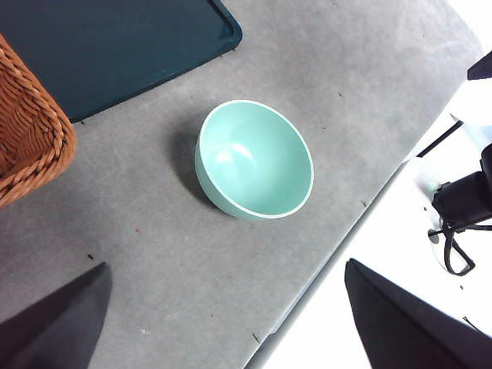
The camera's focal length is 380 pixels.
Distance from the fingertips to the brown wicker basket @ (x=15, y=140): 24.2 cm.
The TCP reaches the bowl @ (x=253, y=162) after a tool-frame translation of 2.5 cm right, 5.5 cm down and 28.3 cm forward.
